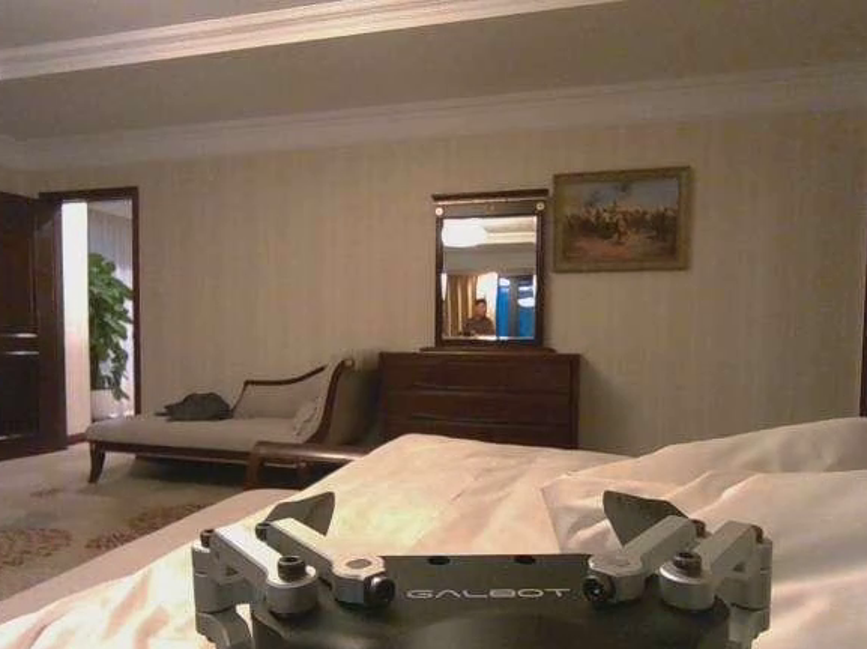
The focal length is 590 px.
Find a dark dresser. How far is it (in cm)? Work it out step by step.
Position in the image: (501, 397)
Edge pixels: (380, 398), (577, 398)
Size in pixels = 577 - 380 = 197 px
Real size: about 110.7 cm
Distance from the camera = focal length * real size / size in pixels = 590 * 110.7 / 197 = 331.5 cm
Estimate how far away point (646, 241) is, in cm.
346.9
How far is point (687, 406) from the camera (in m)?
3.460
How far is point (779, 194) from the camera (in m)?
3.289
